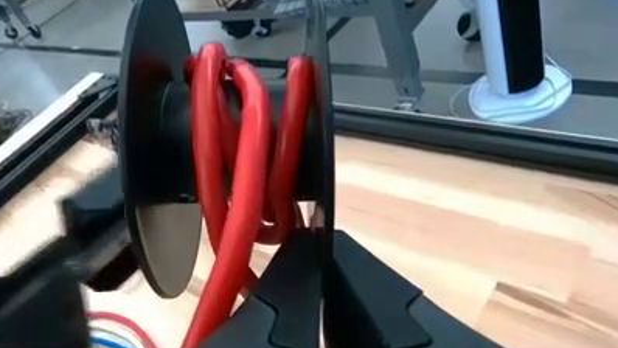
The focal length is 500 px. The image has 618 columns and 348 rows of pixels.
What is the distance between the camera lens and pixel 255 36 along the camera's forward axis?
8.498 feet

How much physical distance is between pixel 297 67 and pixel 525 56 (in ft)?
5.084

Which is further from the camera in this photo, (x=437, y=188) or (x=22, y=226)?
(x=22, y=226)

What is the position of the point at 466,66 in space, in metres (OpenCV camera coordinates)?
(0.562, -0.389, 1.840)

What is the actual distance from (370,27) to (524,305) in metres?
2.081

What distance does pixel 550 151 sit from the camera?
35.8cm

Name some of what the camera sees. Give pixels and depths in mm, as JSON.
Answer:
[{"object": "black spool", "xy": [149, 143], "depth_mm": 110}]

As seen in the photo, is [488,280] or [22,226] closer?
[488,280]

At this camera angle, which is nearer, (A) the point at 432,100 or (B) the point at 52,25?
(A) the point at 432,100

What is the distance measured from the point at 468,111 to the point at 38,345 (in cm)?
162.9

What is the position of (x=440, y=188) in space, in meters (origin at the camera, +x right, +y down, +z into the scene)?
(0.098, 0.011, 0.388)

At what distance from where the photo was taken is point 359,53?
2111 millimetres

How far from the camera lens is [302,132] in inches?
4.26

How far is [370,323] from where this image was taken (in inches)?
2.70

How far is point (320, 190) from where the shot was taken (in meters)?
0.103

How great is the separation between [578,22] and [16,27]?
4153 millimetres

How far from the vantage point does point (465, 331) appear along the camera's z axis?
67 mm

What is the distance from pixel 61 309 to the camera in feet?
0.503
